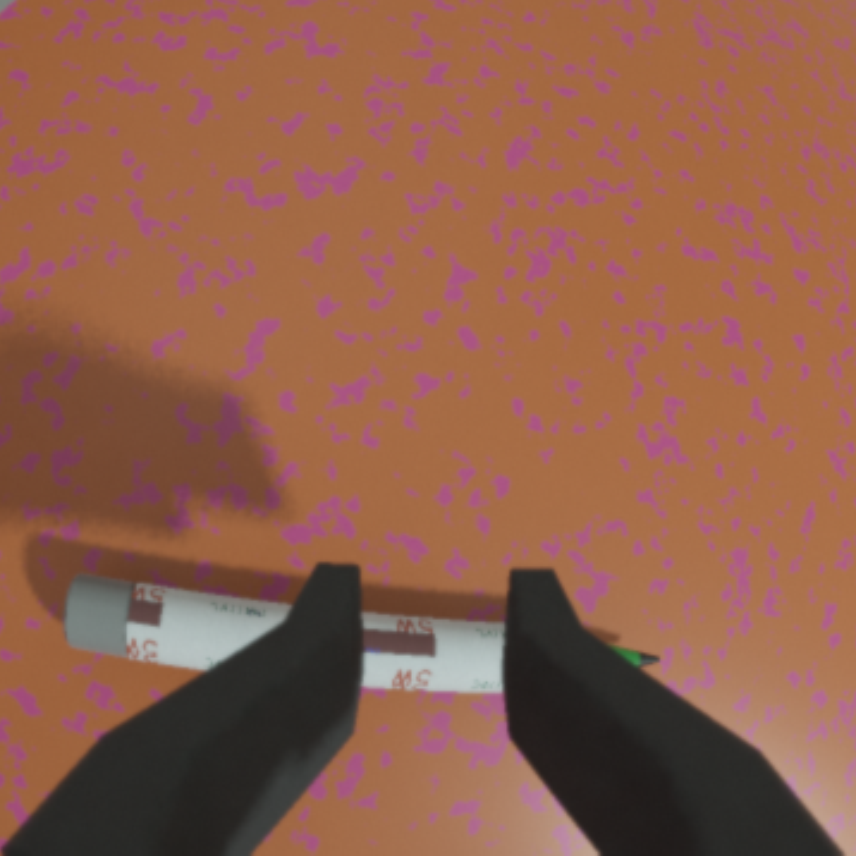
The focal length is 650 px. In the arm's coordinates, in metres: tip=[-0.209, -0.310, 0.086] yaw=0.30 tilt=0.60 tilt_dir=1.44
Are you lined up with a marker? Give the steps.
Marker: at (235, 622)
Going straight down, the gripper lands at: (382, 608)
Error right in the image ≈ -0.035 m
Error up in the image ≈ -0.004 m
Image right, in the arm's axes = (cos(yaw), sin(yaw)) = (cos(0.30), sin(0.30)) = (0.955, 0.296)
Image up, in the arm's axes = (-sin(yaw), cos(yaw)) = (-0.296, 0.955)
Move = error right · image right + error up · image up = -0.035 · (0.955, 0.296) + (-0.004) · (-0.296, 0.955) = (-0.032, -0.014) m
Target = tip + move = (-0.209, -0.310) + (-0.032, -0.014) = (-0.241, -0.324) m
Length of the move = √((-0.032)² + (-0.014)²) = 0.035 m
Lined up (within 0.02 m)? 0.035 ≥ 0.02, so no
